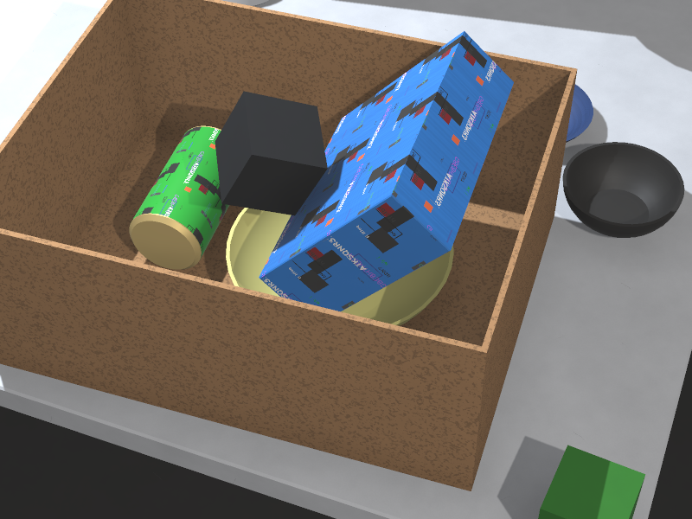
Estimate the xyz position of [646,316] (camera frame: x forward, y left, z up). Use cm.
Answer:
(105.9, -25.2, -4.7)

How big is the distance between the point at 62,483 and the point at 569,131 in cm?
116.6

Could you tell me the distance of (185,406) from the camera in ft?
3.25

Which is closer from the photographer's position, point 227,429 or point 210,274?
point 227,429

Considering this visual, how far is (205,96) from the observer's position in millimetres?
1162

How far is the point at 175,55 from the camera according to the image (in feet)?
3.73

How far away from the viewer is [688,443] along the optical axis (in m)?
2.06

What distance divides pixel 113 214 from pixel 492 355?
43.0 centimetres

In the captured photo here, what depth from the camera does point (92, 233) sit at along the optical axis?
112.6cm

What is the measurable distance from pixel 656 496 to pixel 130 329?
4.217 ft

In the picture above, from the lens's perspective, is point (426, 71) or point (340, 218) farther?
point (426, 71)

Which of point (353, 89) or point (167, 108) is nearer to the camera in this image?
point (353, 89)

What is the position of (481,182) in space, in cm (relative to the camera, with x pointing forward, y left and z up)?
(112.9, -12.1, 6.9)

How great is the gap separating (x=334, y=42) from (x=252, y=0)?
301 mm

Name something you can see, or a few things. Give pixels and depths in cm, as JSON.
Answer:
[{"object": "box", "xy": [394, 181], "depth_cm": 87.0}, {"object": "can", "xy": [182, 204], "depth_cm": 106.0}]

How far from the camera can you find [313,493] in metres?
0.95

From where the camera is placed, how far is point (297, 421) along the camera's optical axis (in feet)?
3.13

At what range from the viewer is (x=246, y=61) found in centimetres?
111.4
